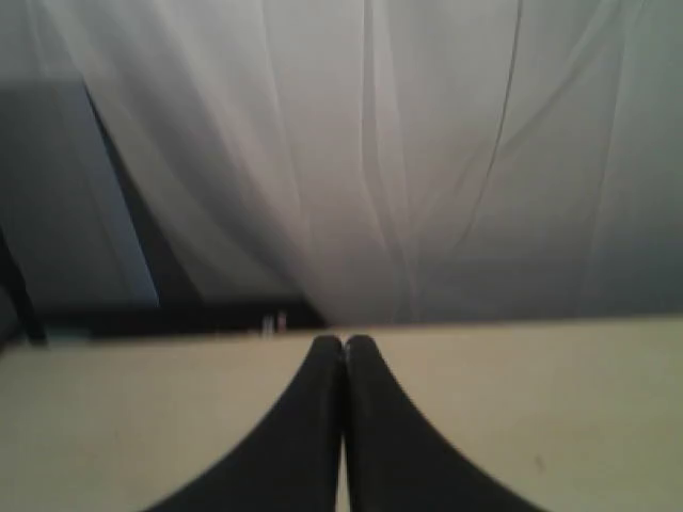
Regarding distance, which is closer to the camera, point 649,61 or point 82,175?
point 649,61

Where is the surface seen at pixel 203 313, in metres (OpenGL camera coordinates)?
(-0.239, -0.142, -0.921)

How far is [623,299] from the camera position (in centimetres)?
78.0

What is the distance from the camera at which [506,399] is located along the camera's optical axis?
1.870 ft

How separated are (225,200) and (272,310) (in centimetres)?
21.7

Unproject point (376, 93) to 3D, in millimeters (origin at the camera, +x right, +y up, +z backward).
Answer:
(45, 172, -652)

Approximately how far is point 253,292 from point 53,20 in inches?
18.92

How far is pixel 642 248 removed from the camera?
733 mm

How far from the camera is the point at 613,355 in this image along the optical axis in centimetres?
62.0

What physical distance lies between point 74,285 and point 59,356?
28.4cm

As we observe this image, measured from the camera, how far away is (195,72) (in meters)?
0.68

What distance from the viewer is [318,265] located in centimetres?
79.5

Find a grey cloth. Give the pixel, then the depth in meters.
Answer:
[426, 159], 0.688 meters

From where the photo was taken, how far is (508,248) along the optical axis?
2.453 ft

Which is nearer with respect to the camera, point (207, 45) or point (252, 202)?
point (207, 45)

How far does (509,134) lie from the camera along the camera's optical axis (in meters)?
0.66

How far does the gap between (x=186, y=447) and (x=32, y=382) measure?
24.7 cm

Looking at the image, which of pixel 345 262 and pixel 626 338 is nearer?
pixel 626 338
